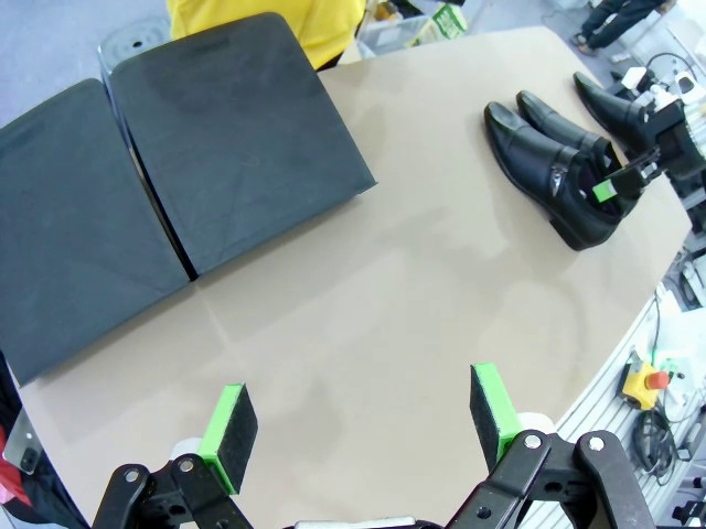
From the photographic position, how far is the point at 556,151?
513 mm

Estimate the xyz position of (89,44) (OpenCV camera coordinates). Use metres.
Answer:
(-1.219, -1.045, 1.349)

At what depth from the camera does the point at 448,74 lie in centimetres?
60.6

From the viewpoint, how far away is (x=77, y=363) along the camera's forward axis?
0.353m

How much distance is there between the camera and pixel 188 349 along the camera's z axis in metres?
0.392

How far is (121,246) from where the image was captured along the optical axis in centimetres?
33.3

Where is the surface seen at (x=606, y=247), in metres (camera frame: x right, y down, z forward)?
(0.426, -0.039, 0.585)

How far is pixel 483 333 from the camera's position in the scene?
0.480 meters

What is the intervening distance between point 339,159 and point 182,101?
0.178 m

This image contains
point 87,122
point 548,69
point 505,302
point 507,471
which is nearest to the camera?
point 507,471

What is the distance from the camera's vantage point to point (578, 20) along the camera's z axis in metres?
2.550

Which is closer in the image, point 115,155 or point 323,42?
point 115,155

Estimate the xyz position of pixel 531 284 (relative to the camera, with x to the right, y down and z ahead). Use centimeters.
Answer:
(24.6, 2.0, 52.1)

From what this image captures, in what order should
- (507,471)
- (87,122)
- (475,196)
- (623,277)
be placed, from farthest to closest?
(623,277)
(475,196)
(87,122)
(507,471)

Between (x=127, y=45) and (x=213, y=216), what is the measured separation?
1512 mm

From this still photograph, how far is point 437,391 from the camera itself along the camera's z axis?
444mm

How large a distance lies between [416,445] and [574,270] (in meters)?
0.356

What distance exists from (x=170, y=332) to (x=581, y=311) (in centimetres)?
55.3

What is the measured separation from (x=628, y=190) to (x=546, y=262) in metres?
0.165

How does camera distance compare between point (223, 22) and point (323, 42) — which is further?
point (323, 42)

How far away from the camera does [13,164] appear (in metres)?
0.290

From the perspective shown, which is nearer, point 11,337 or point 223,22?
point 11,337

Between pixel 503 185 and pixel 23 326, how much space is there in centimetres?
63.1
